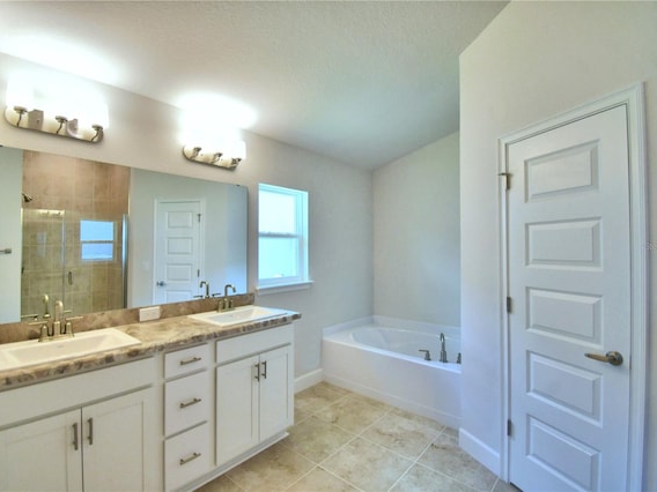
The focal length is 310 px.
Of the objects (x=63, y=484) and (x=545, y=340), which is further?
(x=545, y=340)

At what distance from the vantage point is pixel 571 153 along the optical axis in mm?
1567

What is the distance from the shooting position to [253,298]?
2667 millimetres

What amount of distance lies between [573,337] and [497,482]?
1007 millimetres

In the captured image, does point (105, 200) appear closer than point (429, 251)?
Yes

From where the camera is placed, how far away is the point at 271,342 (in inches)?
82.8

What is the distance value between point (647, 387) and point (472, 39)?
2.13 metres

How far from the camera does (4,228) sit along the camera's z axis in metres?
1.47

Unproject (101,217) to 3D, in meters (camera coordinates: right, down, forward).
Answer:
(-1.38, -0.17, 1.82)

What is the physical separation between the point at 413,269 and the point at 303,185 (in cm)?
165

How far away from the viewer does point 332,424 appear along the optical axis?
2466 mm

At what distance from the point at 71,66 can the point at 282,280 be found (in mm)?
2149

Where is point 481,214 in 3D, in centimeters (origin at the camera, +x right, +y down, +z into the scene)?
(99, -21, 205)

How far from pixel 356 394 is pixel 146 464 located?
1.96 meters

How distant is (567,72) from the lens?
1577mm

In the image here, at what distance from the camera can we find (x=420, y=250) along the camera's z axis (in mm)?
3673

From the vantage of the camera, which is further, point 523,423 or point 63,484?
point 523,423

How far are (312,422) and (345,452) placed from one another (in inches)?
17.4

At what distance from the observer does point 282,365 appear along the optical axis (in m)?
2.18

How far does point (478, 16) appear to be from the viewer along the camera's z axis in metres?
1.94

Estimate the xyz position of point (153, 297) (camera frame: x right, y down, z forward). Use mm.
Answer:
(-1181, 346, 2031)

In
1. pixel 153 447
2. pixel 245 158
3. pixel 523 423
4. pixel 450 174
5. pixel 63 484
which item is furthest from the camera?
pixel 450 174

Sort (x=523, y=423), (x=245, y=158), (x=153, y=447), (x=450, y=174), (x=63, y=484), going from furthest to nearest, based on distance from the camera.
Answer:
(x=450, y=174) → (x=245, y=158) → (x=523, y=423) → (x=153, y=447) → (x=63, y=484)
